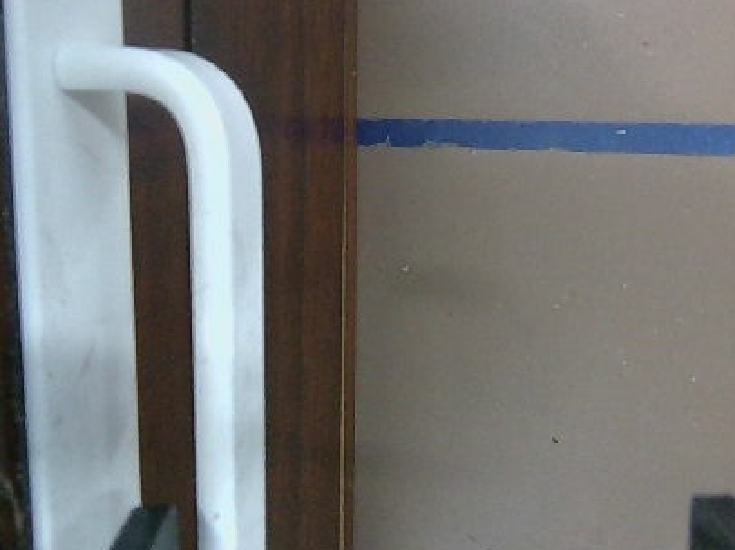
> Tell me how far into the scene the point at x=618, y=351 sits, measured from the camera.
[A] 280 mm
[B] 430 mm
[A] 280 mm
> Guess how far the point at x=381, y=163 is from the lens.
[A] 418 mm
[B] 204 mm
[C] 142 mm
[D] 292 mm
[D] 292 mm
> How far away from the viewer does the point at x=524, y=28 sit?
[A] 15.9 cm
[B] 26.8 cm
[B] 26.8 cm
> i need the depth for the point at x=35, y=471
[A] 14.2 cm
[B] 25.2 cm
[A] 14.2 cm
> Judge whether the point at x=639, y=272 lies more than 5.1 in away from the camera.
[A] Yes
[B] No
[A] Yes
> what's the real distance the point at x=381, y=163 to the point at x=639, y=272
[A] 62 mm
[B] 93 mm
[B] 93 mm
